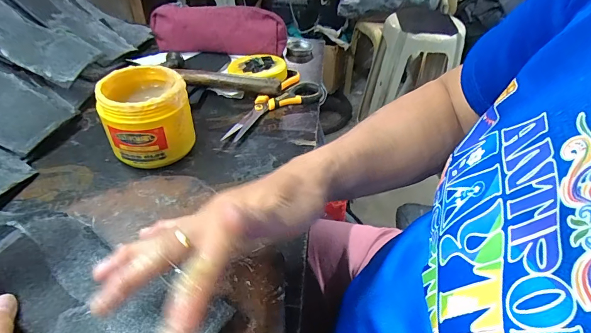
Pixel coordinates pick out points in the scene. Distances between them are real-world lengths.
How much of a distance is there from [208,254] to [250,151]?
0.243 m

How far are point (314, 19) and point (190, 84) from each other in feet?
3.575

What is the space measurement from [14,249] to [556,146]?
0.354 m

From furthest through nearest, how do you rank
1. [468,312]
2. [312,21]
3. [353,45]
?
[353,45] > [312,21] > [468,312]

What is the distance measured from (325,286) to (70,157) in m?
0.341

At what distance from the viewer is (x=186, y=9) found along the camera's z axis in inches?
23.06

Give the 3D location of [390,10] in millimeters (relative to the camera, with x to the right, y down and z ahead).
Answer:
(387, -633, 1475)

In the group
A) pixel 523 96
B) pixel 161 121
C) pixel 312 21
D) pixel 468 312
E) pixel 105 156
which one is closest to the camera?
pixel 468 312

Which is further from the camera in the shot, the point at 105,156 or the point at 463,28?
the point at 463,28

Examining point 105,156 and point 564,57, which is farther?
point 105,156

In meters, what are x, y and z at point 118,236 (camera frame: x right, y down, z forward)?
(-0.160, 0.063, 0.320)

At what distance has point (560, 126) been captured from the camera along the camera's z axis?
0.176m

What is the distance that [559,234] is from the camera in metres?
0.147

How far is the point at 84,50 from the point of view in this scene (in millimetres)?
496

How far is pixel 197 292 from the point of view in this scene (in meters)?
0.203

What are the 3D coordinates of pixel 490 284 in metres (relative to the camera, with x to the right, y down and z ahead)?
(0.092, 0.056, 0.166)

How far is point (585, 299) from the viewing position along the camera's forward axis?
0.131 metres

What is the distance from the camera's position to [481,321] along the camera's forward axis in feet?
0.527

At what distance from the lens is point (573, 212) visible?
145 millimetres

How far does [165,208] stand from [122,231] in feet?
0.142

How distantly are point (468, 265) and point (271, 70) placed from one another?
1.404 feet

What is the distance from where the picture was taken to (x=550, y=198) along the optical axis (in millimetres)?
162

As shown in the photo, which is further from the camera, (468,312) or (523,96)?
(523,96)
